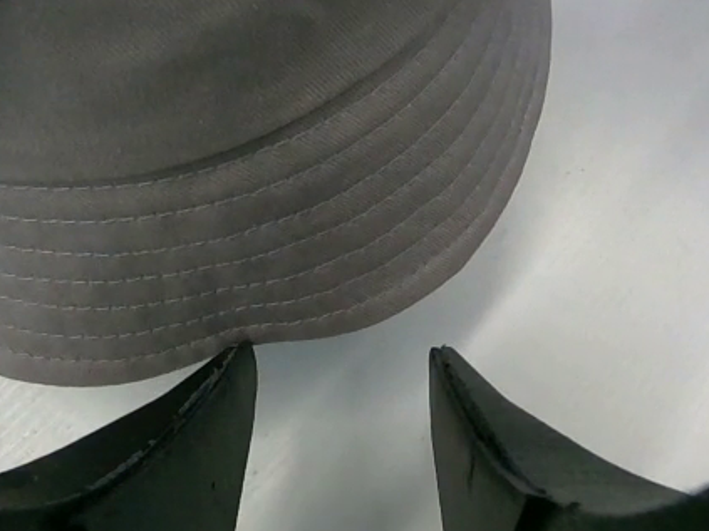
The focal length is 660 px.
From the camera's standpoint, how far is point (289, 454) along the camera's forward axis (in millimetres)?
232

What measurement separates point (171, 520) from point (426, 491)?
16.0 cm

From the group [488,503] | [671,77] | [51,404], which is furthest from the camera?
[671,77]

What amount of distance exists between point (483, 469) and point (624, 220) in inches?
8.60

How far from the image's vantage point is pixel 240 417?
0.430 feet

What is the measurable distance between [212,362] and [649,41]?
27.3 cm

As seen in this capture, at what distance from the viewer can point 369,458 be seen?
233mm

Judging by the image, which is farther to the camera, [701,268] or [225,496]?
[701,268]

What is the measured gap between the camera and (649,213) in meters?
0.28

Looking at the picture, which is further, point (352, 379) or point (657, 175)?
point (657, 175)

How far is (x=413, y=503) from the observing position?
0.752 ft

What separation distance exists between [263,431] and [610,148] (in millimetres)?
188

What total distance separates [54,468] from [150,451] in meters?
0.01

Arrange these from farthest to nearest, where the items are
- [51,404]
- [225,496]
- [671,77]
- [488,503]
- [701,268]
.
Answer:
1. [671,77]
2. [701,268]
3. [51,404]
4. [225,496]
5. [488,503]

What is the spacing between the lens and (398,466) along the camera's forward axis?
23.3cm

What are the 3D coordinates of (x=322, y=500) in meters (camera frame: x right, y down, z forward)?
(-0.011, 0.082, 0.227)

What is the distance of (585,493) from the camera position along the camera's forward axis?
0.227 feet

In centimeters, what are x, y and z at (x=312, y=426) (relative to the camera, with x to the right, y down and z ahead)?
(-1.5, 5.8, 23.6)

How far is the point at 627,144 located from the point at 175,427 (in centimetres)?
25.3

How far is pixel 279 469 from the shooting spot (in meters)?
0.23

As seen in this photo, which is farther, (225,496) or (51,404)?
(51,404)

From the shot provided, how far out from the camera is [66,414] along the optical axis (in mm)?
231

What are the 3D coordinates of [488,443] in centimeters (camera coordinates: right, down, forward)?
(1.8, 2.4, 8.8)
